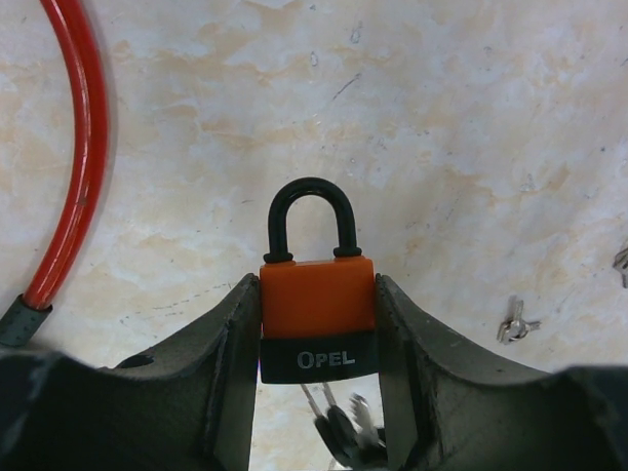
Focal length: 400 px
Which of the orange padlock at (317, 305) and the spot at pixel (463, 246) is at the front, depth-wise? orange padlock at (317, 305)
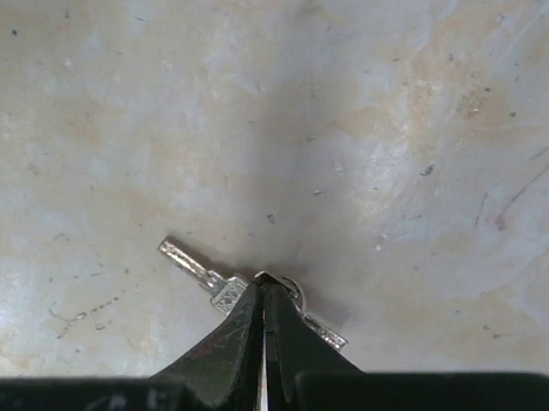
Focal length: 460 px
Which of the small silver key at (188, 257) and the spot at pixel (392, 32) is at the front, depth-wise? spot at pixel (392, 32)
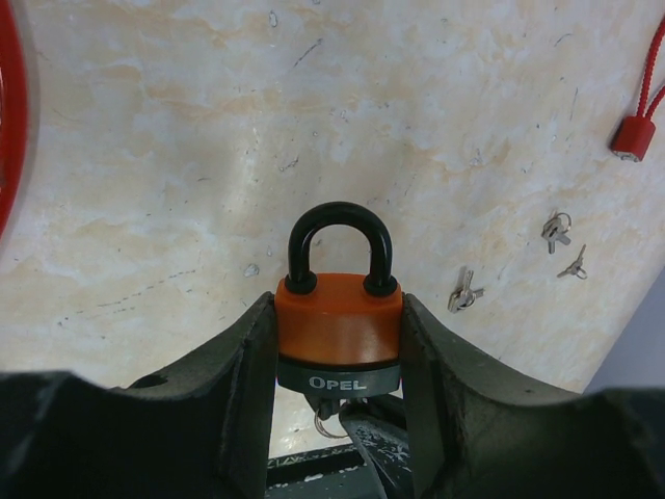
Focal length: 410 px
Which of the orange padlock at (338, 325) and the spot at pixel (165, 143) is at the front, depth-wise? orange padlock at (338, 325)
